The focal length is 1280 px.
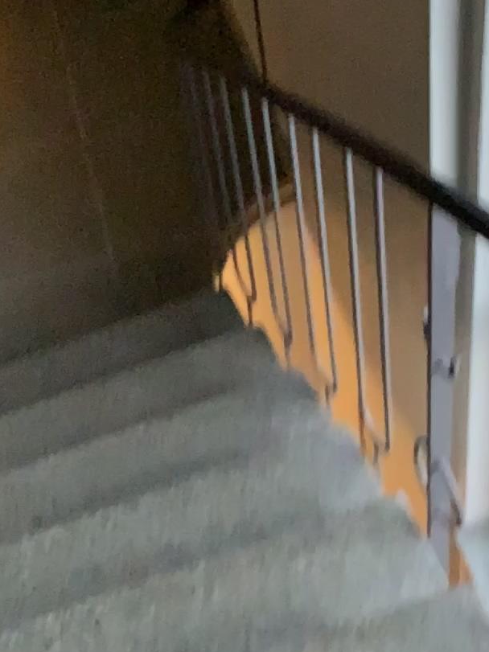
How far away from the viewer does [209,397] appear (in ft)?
10.1

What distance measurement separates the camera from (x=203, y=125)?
11.4ft

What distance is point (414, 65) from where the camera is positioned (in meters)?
2.69

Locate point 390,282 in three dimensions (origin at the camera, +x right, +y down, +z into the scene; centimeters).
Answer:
(40, -12, 349)

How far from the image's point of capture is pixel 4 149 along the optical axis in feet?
15.5

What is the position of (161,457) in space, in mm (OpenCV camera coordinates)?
(-186, 295, 2864)

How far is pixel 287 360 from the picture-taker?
3.18m

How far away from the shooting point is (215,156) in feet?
11.5

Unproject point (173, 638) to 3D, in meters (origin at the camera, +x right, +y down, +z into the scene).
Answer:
(-0.13, 0.57, 2.32)

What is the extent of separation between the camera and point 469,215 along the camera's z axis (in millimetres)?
2327

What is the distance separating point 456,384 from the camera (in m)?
3.02

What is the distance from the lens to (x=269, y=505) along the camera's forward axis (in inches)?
104
